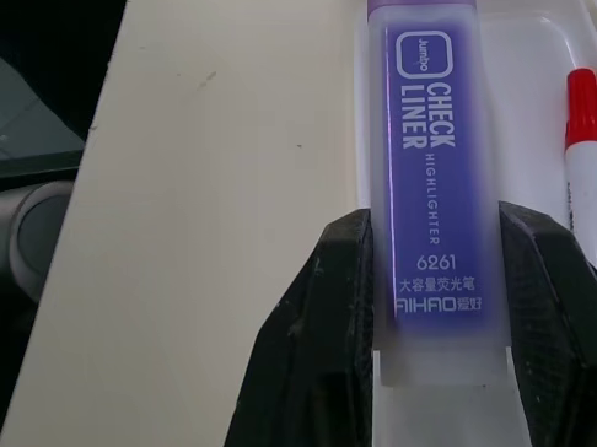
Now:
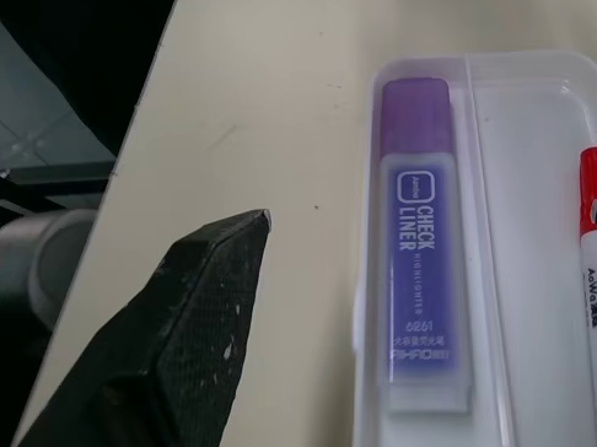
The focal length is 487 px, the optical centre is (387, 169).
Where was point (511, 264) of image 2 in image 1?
[503, 185]
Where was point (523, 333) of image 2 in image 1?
hidden
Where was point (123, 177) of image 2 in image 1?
[103, 129]
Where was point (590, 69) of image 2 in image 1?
out of view
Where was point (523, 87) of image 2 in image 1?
[504, 18]
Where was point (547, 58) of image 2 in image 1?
out of view
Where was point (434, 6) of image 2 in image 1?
out of view
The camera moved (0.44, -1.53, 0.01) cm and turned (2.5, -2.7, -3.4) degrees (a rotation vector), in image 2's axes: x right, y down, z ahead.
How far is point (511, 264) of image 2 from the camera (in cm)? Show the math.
In image 1: (503, 185)
Lens distortion: small
Without the rotation = (503, 185) rotated by (-2.5, 2.7, 3.4) degrees = (526, 214)
Shift in y = 214 - 264 = -50 px
Pixels from centre = 214 - 169 = 45 px
Depth = (focal length * move down - pixels from centre * move ahead) / shift = (487 * (-1.53) - 45 * 0.01) / (-50) = (-745.11 - 0.45) / (-50) = -745.56 / (-50) = 14.9 cm
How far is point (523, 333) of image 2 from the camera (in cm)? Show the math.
In image 1: hidden, so can't triangulate
Estimated depth ≈ 13.8 cm
